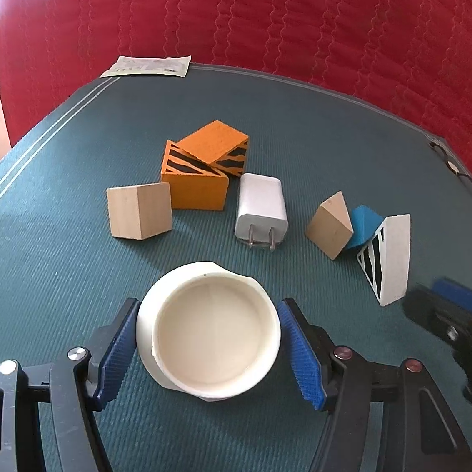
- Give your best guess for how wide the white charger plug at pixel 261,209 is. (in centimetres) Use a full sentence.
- To grasp the white charger plug at pixel 261,209, the gripper must open about 3.0 centimetres.
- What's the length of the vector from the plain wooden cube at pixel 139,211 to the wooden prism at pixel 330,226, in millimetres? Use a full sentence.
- distance from the plain wooden cube at pixel 139,211 to the wooden prism at pixel 330,226 is roughly 114 millimetres
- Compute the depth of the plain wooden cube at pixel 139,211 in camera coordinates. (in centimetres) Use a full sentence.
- From the lens, the plain wooden cube at pixel 139,211 is about 13.7 centimetres away.
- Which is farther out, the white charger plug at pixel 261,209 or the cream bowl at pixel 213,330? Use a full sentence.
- Of the pair the white charger plug at pixel 261,209 and the cream bowl at pixel 213,330, the one farther out is the white charger plug.
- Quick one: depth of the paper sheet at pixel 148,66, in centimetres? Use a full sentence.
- The paper sheet at pixel 148,66 is at a depth of 36.6 centimetres.
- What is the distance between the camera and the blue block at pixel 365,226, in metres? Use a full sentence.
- The blue block at pixel 365,226 lies at roughly 0.142 metres from the camera.
